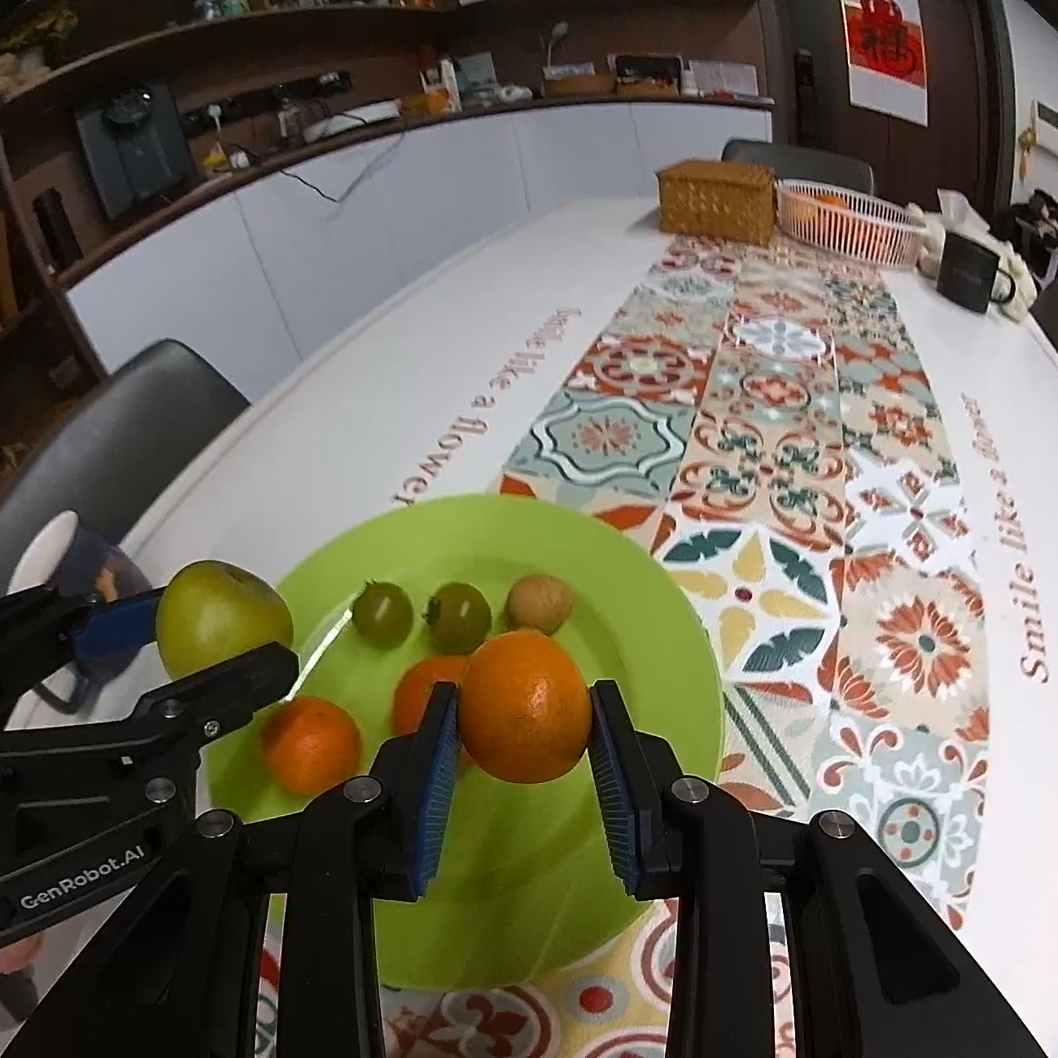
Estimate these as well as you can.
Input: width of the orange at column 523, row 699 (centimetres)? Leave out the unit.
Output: 2.7
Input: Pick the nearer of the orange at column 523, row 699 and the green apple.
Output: orange
